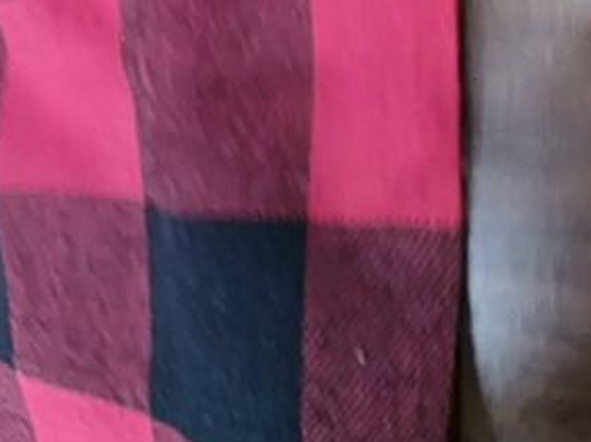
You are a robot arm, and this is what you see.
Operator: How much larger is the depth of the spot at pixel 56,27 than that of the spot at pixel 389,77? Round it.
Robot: The spot at pixel 56,27 sits deeper in the scene than the spot at pixel 389,77, by 3 cm.
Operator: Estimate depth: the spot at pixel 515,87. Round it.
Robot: The estimated depth of the spot at pixel 515,87 from the camera is 8 cm.
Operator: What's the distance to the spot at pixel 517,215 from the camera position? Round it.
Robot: The z-distance from the camera to the spot at pixel 517,215 is 9 cm.
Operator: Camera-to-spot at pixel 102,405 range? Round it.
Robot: The distance from the camera to the spot at pixel 102,405 is 13 cm.
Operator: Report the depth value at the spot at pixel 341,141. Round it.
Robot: The spot at pixel 341,141 appears at a camera distance of 9 cm.
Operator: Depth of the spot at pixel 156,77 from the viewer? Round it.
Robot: The distance from the camera to the spot at pixel 156,77 is 10 cm.
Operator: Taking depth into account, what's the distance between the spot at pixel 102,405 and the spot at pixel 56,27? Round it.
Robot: Taking depth into account, the spot at pixel 102,405 and the spot at pixel 56,27 are 7 cm apart.
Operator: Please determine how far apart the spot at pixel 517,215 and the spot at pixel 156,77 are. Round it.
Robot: A straight line from the spot at pixel 517,215 to the spot at pixel 156,77 would be 6 cm long.
